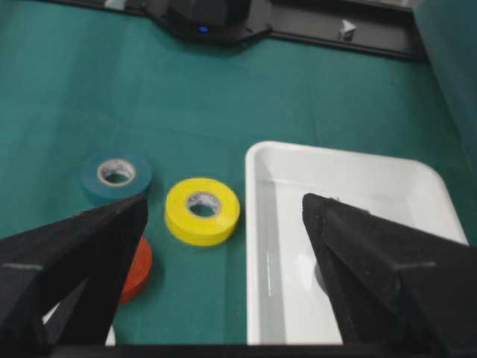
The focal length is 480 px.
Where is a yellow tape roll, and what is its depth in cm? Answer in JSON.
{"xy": [197, 230], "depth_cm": 44.7}
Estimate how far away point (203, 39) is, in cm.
66.9
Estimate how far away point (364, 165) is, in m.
0.528
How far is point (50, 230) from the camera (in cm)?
11.0
